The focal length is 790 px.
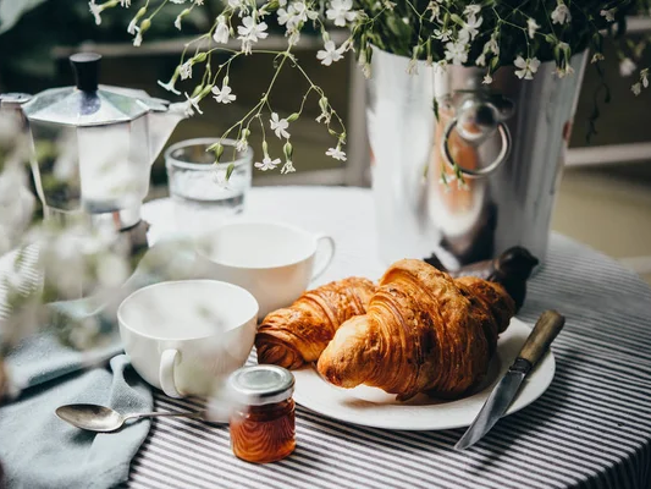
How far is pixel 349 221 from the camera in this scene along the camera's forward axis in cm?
129

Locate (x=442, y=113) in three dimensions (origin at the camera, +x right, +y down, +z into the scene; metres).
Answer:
(0.15, -0.16, 1.00)

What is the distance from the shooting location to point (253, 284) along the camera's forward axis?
0.93 m

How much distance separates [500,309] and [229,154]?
21.3 inches

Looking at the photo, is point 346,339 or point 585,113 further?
point 585,113

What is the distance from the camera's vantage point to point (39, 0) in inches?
60.4

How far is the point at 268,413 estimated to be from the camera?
0.69m

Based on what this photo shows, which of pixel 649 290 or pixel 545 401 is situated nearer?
pixel 545 401

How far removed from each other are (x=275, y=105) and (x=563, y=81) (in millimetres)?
3081

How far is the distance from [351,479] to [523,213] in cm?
51

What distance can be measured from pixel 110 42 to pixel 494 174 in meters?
1.78

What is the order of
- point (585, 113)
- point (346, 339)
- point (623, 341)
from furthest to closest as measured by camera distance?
point (585, 113) > point (623, 341) > point (346, 339)

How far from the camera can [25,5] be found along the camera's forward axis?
1533 mm

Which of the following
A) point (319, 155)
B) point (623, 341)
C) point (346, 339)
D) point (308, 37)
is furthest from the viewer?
point (319, 155)

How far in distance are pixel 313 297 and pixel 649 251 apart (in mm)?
2359

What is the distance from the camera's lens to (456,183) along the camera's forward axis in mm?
1040

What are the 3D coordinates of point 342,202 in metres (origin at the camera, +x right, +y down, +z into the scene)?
(0.03, -0.07, 1.37)

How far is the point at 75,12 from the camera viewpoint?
1918 mm

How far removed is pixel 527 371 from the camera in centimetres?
82

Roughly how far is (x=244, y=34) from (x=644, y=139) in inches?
142

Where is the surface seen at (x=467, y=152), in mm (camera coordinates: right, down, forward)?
(180, -117, 1012)

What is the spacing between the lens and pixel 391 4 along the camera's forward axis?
835 millimetres

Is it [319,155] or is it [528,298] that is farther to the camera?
[319,155]
